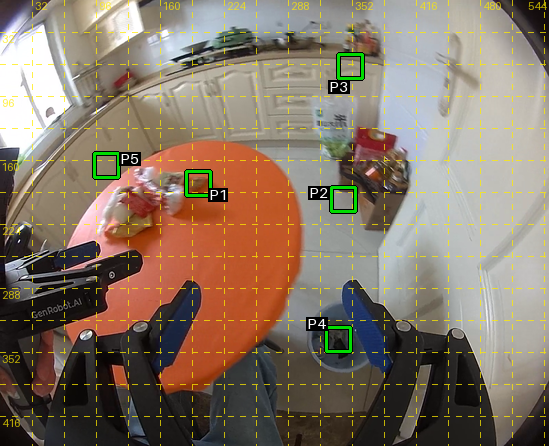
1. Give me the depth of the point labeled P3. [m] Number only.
1.04
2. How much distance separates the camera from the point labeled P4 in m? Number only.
0.81
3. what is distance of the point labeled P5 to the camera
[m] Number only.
1.39
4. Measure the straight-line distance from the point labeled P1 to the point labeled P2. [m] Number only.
1.13
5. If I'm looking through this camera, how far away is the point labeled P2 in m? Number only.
1.34
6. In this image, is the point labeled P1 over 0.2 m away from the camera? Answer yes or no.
Yes
